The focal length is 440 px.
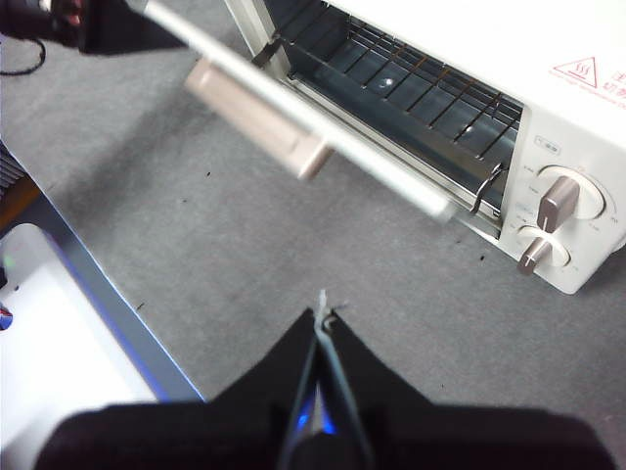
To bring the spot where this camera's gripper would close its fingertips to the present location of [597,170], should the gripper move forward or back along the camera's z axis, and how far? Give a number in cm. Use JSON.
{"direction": "forward", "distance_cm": 8.4}

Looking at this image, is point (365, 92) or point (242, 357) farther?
point (365, 92)

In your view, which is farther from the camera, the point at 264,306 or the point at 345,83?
the point at 345,83

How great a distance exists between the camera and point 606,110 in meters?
0.19

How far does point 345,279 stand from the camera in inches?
16.15

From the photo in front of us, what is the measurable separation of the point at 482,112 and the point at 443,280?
0.567 ft

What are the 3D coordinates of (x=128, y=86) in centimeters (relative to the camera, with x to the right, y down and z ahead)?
(-25.9, -19.8, 59.7)

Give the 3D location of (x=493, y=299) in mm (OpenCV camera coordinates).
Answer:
(144, 55, 370)

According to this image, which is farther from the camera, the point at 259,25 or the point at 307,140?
the point at 259,25

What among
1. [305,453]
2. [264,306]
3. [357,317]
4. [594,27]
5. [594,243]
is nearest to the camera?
[305,453]

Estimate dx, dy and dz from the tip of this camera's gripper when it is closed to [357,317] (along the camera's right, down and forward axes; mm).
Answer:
(32, 46, 270)

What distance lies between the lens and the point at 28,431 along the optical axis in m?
0.43

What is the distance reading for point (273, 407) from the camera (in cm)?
6.5

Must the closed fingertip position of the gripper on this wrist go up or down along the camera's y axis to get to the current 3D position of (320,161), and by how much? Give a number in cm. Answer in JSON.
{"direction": "up", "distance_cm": 7.5}

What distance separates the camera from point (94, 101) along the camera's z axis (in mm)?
602

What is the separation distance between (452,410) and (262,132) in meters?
0.26

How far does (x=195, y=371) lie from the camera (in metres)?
0.41

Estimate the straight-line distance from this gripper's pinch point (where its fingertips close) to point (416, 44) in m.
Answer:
0.19

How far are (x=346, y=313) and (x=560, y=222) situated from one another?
0.21 metres

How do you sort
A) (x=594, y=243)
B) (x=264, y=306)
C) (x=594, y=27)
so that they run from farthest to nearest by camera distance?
(x=264, y=306)
(x=594, y=243)
(x=594, y=27)

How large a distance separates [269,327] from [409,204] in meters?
0.18

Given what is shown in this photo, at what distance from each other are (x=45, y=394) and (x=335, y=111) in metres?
0.40

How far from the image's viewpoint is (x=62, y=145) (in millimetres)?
582

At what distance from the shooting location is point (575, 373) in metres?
0.33

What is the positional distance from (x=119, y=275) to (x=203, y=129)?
0.637 ft

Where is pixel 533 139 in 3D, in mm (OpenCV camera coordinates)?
(108, -48, 224)

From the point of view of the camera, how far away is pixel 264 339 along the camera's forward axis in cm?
40.7
